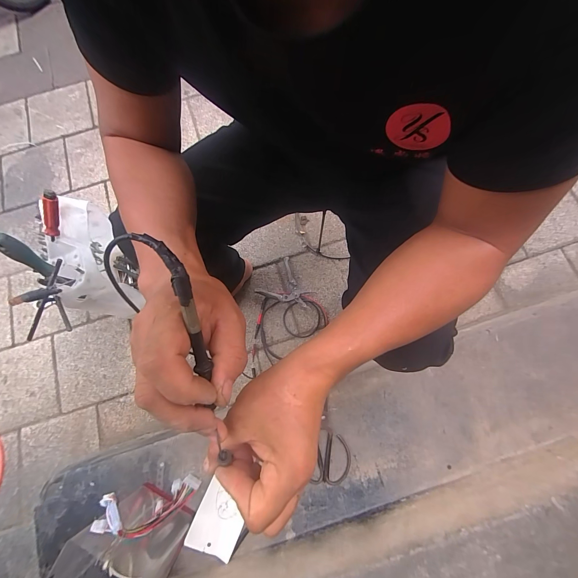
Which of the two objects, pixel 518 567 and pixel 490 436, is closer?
pixel 518 567

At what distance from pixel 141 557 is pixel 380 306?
2.099ft

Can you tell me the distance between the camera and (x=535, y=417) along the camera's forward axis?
578 millimetres

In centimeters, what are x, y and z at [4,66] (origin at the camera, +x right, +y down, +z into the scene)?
(-116.8, -91.5, 111.7)

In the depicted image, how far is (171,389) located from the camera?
163 millimetres

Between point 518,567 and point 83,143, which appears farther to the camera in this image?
point 83,143

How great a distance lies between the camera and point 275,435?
0.218 m

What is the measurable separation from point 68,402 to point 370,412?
34.30 inches

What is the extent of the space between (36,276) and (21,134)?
596mm

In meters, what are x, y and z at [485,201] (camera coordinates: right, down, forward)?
(0.177, -0.079, 0.245)

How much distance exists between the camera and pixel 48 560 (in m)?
0.563

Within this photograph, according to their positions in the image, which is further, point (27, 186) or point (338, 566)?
point (27, 186)

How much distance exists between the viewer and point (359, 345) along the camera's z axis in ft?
0.818

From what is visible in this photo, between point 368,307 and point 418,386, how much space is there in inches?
17.23

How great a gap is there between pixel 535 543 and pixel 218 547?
0.549m

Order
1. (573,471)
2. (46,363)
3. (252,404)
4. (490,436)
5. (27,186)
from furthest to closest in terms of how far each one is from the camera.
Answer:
1. (27,186)
2. (46,363)
3. (490,436)
4. (573,471)
5. (252,404)

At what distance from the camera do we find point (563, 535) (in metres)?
0.410

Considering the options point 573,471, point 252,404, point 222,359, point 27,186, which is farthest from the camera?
point 27,186

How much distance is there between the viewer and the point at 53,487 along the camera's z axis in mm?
613

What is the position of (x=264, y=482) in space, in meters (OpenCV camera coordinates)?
(-0.019, 0.146, 0.206)

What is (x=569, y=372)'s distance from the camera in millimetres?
575

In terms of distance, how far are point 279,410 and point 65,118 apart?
4.632ft

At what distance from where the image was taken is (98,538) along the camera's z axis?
421mm
